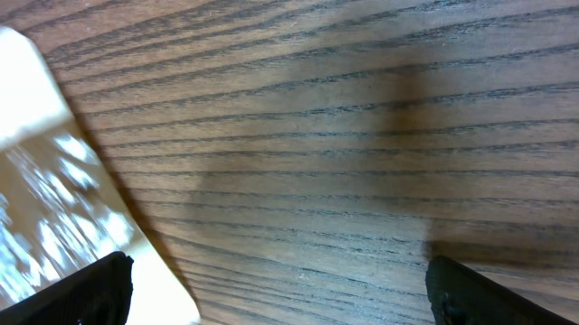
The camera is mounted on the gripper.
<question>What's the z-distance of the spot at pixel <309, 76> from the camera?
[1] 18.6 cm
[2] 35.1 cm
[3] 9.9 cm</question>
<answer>[3] 9.9 cm</answer>
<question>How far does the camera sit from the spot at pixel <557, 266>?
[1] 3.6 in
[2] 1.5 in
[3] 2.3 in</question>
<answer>[1] 3.6 in</answer>
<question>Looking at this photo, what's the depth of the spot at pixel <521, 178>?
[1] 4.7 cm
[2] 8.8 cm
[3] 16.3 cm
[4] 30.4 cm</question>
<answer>[2] 8.8 cm</answer>
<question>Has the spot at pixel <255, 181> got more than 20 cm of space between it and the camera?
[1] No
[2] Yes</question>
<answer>[1] No</answer>
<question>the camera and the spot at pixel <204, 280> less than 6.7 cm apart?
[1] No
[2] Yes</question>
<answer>[1] No</answer>
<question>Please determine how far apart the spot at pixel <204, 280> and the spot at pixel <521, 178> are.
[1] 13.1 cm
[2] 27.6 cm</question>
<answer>[1] 13.1 cm</answer>
